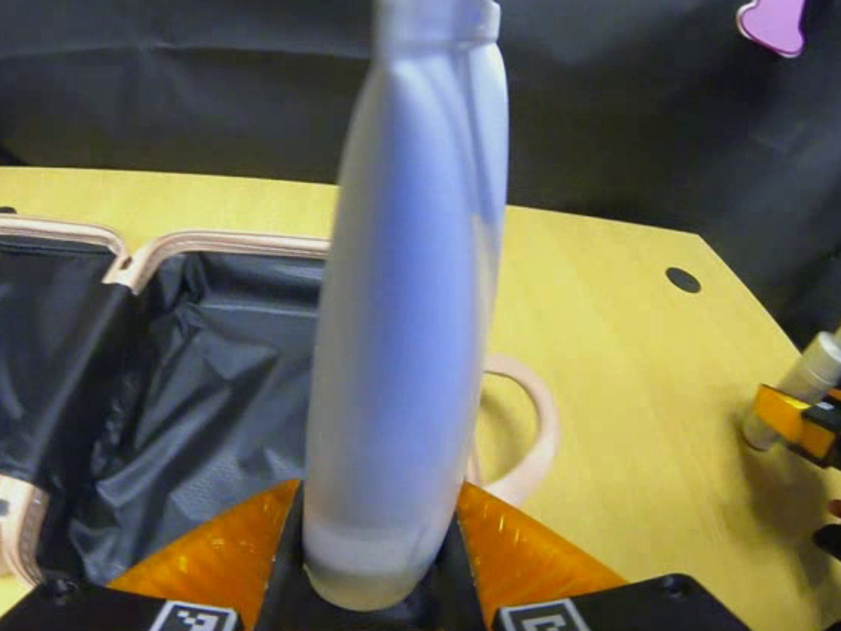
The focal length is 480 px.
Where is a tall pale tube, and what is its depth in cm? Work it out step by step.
Position in the image: (406, 287)
Edge pixels: (326, 269), (494, 294)
Apparent size = sqrt((494 - 326)^2 + (294 - 269)^2) = 170 px
Real size ≈ 3.1 cm
Distance = focal length * real size / apparent size = 480 * 3.1 / 170 = 8.8 cm
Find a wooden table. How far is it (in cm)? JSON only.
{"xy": [628, 392], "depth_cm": 35.9}
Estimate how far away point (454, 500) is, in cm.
10.2
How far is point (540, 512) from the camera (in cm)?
26.2
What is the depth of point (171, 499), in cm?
22.0
